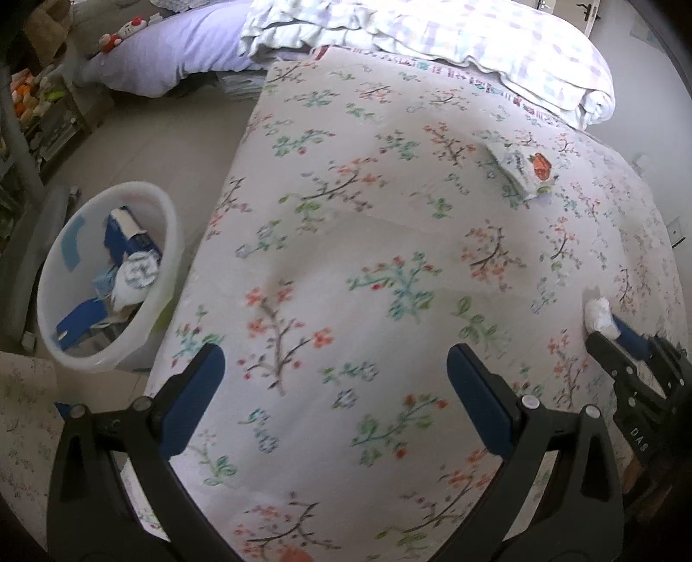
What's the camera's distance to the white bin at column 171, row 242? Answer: around 0.172m
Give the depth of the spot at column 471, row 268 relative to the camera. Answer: around 0.157m
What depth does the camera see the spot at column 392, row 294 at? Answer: around 0.149m
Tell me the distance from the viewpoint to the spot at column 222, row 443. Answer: around 0.108m
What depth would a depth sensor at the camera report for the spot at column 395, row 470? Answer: around 0.106m
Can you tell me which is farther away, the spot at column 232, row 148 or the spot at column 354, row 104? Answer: the spot at column 232, row 148
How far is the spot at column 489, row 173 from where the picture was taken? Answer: around 0.199m
